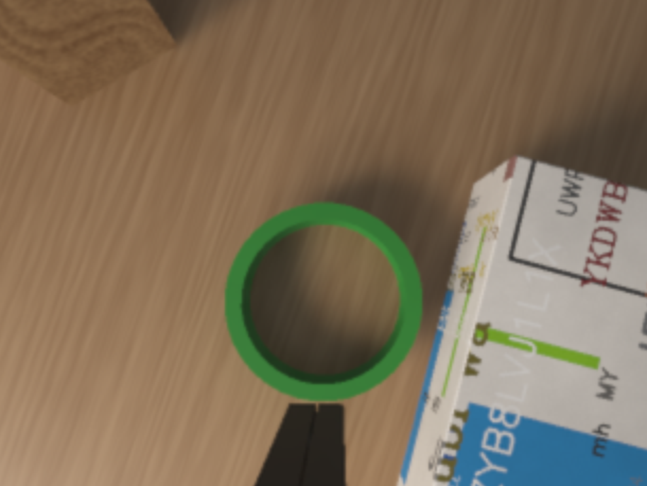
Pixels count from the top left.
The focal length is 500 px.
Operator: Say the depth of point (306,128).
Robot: about 0.263 m
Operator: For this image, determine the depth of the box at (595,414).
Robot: about 0.187 m
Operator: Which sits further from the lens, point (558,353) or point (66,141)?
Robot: point (66,141)
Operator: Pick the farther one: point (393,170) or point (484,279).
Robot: point (393,170)
